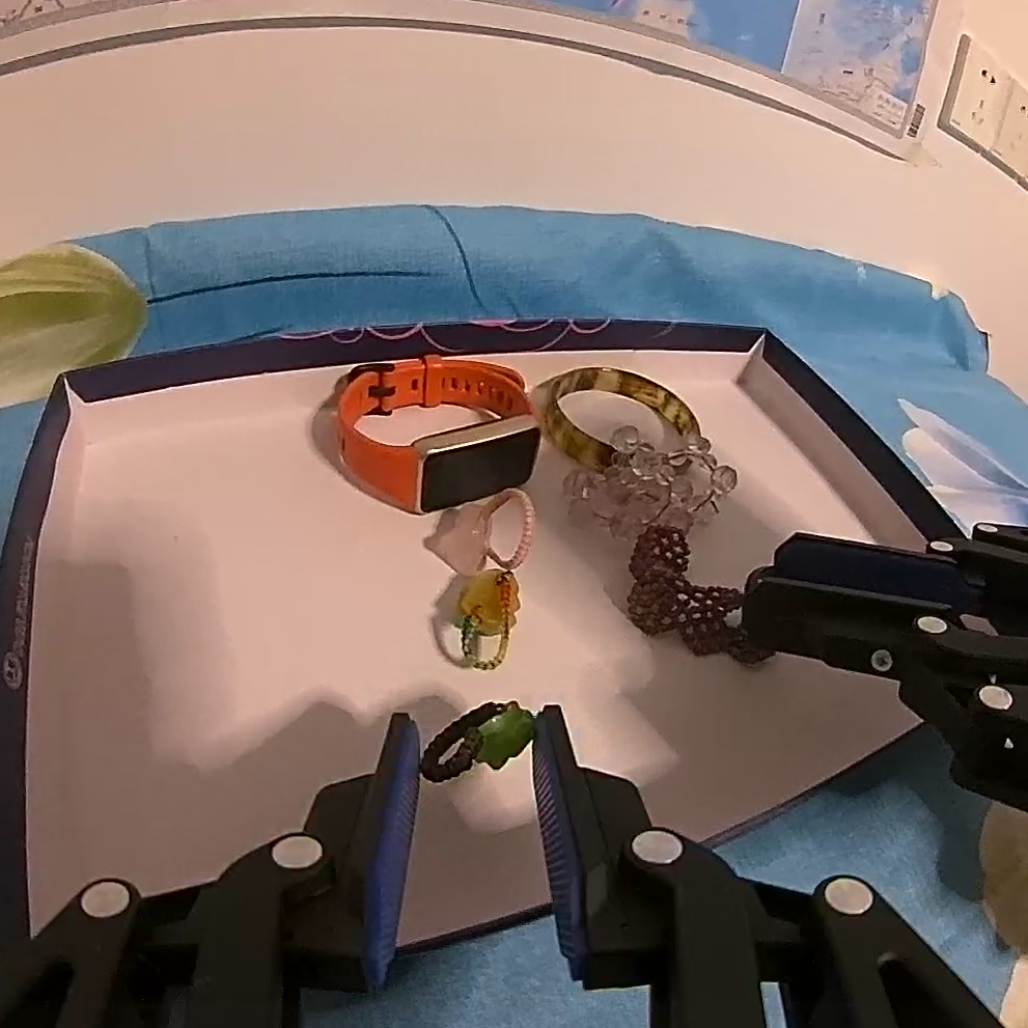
Q: Edge to edge, how wide is the orange-strapped smartwatch? Use inches. Use a full sentence.
A: In reality, the orange-strapped smartwatch is 2.4 inches wide.
Q: please estimate depth for the orange-strapped smartwatch
Use inches. Use a full sentence.
A: The estimated depth of the orange-strapped smartwatch from the camera is 7.3 inches.
